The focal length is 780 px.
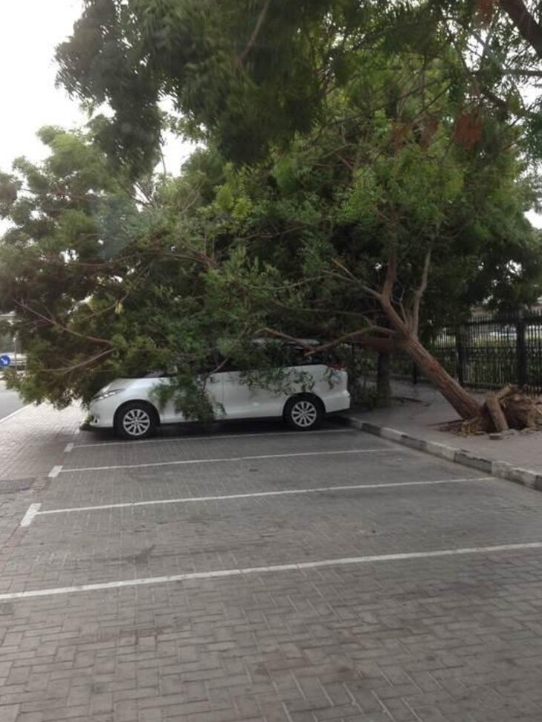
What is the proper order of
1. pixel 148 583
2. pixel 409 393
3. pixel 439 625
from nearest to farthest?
pixel 439 625 → pixel 148 583 → pixel 409 393

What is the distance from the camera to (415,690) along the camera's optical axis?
3.85 m

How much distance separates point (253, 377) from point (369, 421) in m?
2.53

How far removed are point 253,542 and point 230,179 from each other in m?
4.65

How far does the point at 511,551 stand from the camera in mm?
6272

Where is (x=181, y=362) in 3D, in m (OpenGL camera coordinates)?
(-1.59, -0.03, -13.82)

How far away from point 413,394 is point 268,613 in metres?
15.6

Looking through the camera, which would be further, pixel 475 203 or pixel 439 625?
pixel 475 203

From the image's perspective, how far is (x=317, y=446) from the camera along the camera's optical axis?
12775 millimetres

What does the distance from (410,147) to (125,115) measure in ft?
18.3

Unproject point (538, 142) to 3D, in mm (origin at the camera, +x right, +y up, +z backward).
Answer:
(1901, 1555, -5488)

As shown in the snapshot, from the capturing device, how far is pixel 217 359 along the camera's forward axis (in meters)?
14.5

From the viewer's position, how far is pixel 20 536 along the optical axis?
7.19 meters

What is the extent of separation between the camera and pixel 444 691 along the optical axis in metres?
3.83

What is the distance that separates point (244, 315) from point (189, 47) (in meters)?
9.34

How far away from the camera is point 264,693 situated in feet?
12.7

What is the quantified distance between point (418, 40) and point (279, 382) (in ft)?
28.9

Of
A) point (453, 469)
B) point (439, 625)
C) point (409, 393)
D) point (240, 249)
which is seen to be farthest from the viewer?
point (409, 393)

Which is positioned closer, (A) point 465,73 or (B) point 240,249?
(A) point 465,73

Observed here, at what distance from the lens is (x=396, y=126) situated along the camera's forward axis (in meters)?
7.91

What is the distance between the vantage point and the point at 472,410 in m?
13.1

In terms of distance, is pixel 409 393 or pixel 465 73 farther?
pixel 409 393

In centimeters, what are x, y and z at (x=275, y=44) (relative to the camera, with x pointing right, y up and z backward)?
(3, 187, -458)
